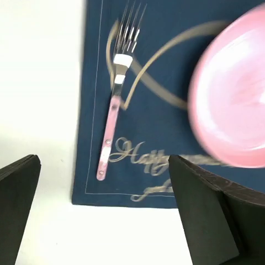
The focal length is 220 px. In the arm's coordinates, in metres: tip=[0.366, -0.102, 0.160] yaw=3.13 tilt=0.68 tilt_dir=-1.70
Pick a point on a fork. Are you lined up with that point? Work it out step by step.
Fork: at (113, 118)
Going straight down, the gripper lands at: (97, 125)
Offset right in the image ≈ 0.021 m
Offset up in the image ≈ 0.009 m
Image right, in the arm's axes = (cos(yaw), sin(yaw)) = (cos(3.13), sin(3.13)) = (-1.000, 0.012)
Image up, in the arm's axes = (-sin(yaw), cos(yaw)) = (-0.012, -1.000)
Move = offset right × image right + offset up × image up = 0.021 × (-1.000, 0.012) + 0.009 × (-0.012, -1.000) = (-0.021, -0.009) m
Goal = tip + move = (0.366, -0.102) + (-0.021, -0.009) = (0.345, -0.111) m
Length of the move = √((-0.021)² + (-0.009)²) = 0.023 m
Lined up (within 0.02 m)? 0.023 ≥ 0.02, so no
